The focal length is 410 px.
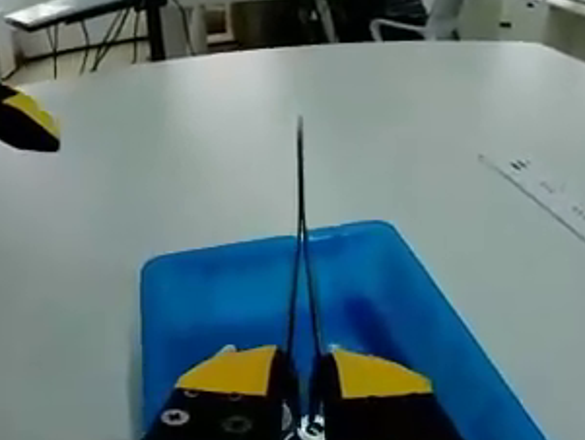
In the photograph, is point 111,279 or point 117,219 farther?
point 117,219

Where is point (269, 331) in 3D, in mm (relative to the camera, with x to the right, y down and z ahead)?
(-12, 59, 209)

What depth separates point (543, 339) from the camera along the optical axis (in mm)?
195

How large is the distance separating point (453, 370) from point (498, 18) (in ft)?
11.650

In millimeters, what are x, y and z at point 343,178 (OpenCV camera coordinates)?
(42, -34, 337)

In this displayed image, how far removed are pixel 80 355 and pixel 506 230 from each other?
0.953 feet

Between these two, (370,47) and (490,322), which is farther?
(370,47)

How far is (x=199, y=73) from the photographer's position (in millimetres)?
588

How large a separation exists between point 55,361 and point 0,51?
421.1 centimetres

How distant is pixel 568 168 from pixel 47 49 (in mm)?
4699

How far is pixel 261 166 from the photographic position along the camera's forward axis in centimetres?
35.5

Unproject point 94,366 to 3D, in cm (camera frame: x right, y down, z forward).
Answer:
(-10.4, 8.0, 19.0)

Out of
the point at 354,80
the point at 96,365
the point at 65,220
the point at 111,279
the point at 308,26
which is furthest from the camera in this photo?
the point at 308,26

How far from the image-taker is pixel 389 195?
12.45 inches

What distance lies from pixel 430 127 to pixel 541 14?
9.268 ft

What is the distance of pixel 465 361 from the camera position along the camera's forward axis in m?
0.145

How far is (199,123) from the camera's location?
430 millimetres

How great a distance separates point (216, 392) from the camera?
86mm

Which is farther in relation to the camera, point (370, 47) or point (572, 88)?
point (370, 47)

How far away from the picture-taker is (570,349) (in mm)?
186

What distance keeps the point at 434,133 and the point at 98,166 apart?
0.340m

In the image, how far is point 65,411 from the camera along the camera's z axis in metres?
0.166

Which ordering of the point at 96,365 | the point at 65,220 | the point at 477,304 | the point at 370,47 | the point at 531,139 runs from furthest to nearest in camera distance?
the point at 370,47 > the point at 531,139 > the point at 65,220 > the point at 477,304 > the point at 96,365
